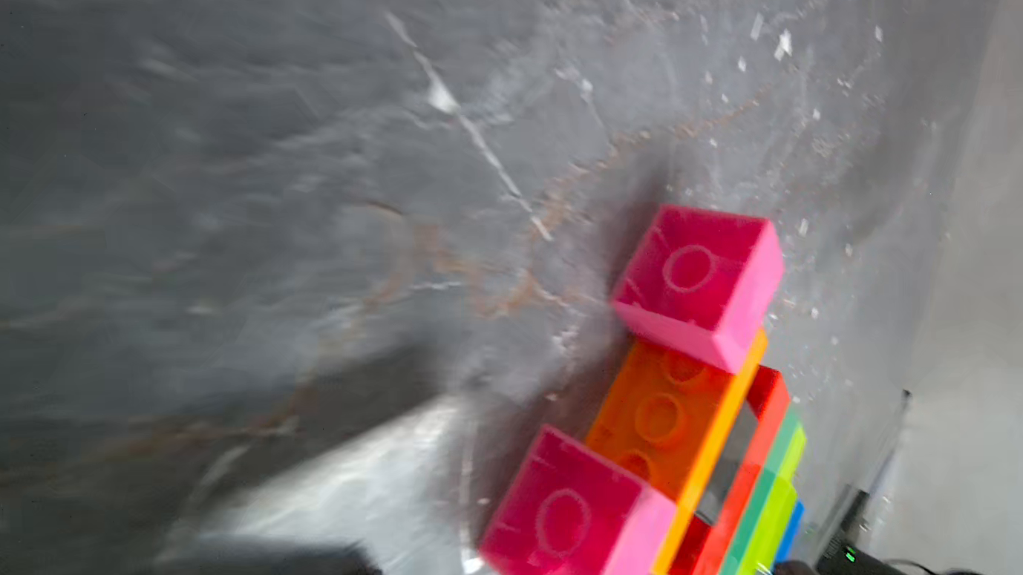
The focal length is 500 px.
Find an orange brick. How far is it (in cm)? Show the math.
Position in the image: (661, 428)
Edges: (603, 406), (718, 456)
Span in the image = √((718 − 603)² + (456 − 406)²) = 125 px
Actual span ≈ 3.2 cm
Depth = focal length × actual span / span in the image = 500 × 3.2 / 125 = 12.8 cm
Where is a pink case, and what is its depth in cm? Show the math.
Position in the image: (701, 277)
Edges: (638, 249), (767, 305)
Span in the image = √((767 − 638)² + (305 − 249)²) = 141 px
Actual span ≈ 3.5 cm
Depth = focal length × actual span / span in the image = 500 × 3.5 / 141 = 12.4 cm
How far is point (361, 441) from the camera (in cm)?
8.6
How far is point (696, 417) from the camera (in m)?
0.120
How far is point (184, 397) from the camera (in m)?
0.066
